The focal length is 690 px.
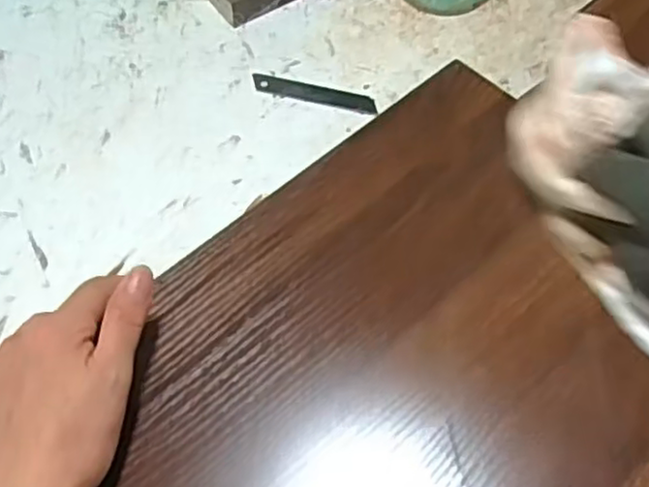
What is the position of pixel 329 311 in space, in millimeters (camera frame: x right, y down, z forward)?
(3, 38, 390)

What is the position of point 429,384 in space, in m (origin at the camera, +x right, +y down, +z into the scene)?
(0.056, 0.075, 0.369)

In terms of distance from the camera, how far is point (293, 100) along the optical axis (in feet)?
1.737

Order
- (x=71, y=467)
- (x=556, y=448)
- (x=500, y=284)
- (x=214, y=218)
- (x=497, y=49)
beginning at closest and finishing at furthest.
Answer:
(x=71, y=467) < (x=556, y=448) < (x=500, y=284) < (x=214, y=218) < (x=497, y=49)

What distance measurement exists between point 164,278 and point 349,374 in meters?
0.122

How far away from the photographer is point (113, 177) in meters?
0.494

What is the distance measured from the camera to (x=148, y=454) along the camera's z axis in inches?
13.73

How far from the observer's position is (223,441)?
35.4 centimetres

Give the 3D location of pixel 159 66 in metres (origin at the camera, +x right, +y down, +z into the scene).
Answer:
(-0.131, -0.140, 0.552)

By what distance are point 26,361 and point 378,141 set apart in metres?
0.244

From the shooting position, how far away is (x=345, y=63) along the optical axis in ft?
1.811

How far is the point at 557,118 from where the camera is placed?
407 mm

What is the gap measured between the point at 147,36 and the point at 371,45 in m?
0.183

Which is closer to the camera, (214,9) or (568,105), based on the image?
(568,105)

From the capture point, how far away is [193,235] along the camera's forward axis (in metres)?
0.470

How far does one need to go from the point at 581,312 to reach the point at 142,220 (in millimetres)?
288

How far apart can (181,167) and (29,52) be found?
178 mm

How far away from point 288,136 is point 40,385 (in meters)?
0.263

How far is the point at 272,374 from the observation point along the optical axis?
0.373 m

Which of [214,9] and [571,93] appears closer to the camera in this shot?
[571,93]

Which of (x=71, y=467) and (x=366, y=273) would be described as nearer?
(x=71, y=467)

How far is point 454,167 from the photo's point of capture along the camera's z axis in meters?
0.437

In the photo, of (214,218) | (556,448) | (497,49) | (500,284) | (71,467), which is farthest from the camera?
(497,49)
